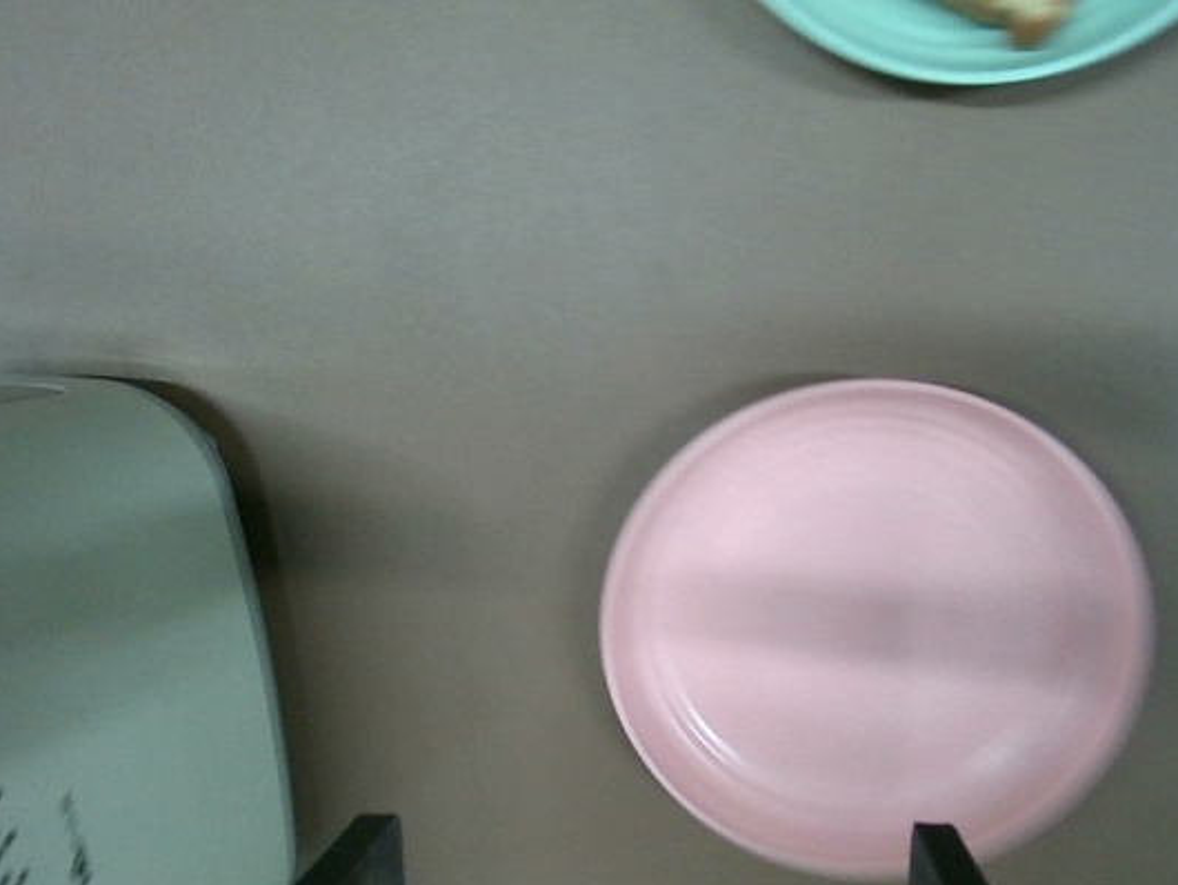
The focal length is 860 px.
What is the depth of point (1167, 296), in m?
0.292
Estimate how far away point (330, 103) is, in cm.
29.9
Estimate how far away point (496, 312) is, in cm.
31.4
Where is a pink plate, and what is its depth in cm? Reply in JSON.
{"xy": [876, 623], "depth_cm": 33.4}
